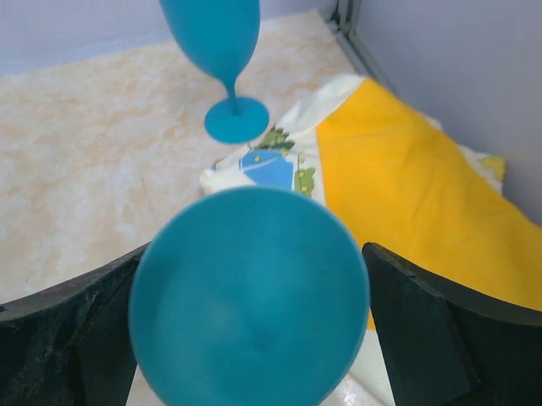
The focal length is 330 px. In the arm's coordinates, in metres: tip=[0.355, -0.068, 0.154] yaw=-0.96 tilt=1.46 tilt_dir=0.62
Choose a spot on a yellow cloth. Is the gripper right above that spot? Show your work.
Yellow cloth: pixel (403, 189)
Where the gripper would land: (262, 250)
Gap right in the image ≈ 0.108 m
Gap up in the image ≈ 0.097 m
Image right, in the arm's axes = (cos(yaw), sin(yaw)) = (cos(-0.96), sin(-0.96)) = (0.574, -0.819)
Image up, in the arm's axes = (-sin(yaw), cos(yaw)) = (0.819, 0.574)
Move = gap right × image right + gap up × image up = 0.108 × (0.574, -0.819) + 0.097 × (0.819, 0.574) = (0.141, -0.033) m
Goal = tip + move = (0.355, -0.068) + (0.141, -0.033) = (0.496, -0.101) m
Length of the move = √(0.141² + (-0.033)²) = 0.145 m
Lined up (within 0.02 m)? 0.145 ≥ 0.02, so no
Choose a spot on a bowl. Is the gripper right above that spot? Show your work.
Bowl: pixel (249, 308)
Where the gripper would land: (262, 250)
Gap right in the image ≈ -0.003 m
Gap up in the image ≈ -0.029 m
Image right, in the arm's axes = (cos(yaw), sin(yaw)) = (cos(-0.96), sin(-0.96)) = (0.574, -0.819)
Image up, in the arm's axes = (-sin(yaw), cos(yaw)) = (0.819, 0.574)
Move = gap right × image right + gap up × image up = -0.003 × (0.574, -0.819) + (-0.029) × (0.819, 0.574) = (-0.025, -0.014) m
Goal = tip + move = (0.355, -0.068) + (-0.025, -0.014) = (0.330, -0.082) m
Length of the move = √((-0.025)² + (-0.014)²) = 0.029 m
Lined up (within 0.02 m)? 0.029 ≥ 0.02, so no
